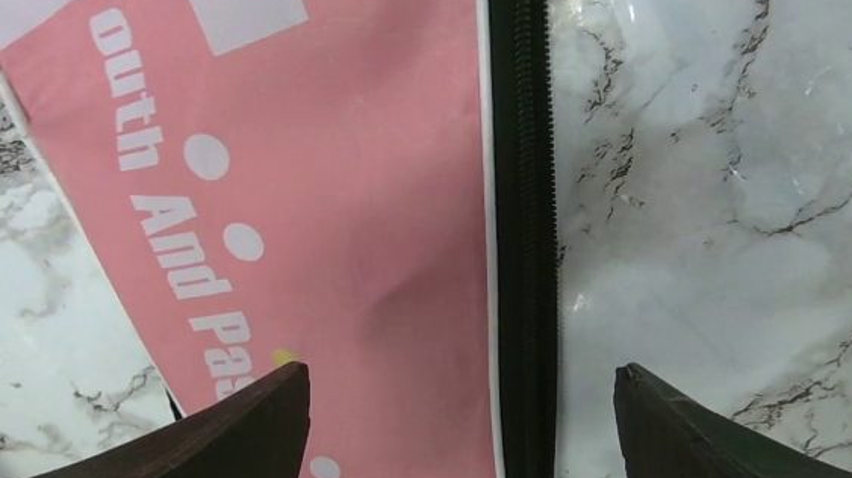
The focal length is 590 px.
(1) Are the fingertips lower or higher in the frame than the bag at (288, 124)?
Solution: The fingertips are lower in the frame.
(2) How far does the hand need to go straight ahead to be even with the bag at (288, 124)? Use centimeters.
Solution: That'd be 5 centimeters.
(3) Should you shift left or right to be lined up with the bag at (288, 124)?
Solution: It's left for the bag at (288, 124).
